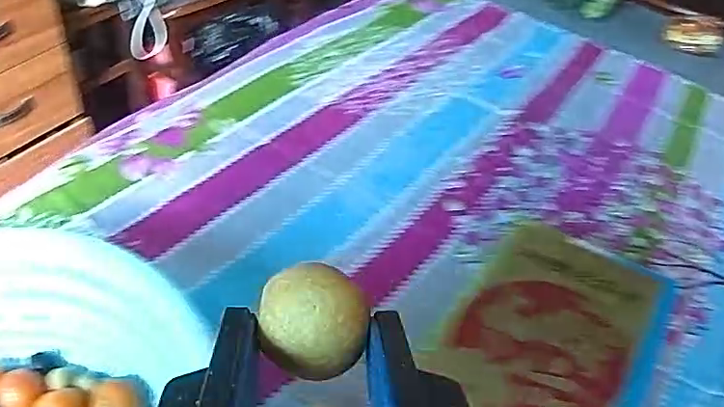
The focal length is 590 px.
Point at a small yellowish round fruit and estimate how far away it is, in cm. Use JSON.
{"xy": [313, 322], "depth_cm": 11.2}
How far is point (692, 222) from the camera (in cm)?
57.0
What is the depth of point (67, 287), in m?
0.428
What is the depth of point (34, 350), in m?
0.438
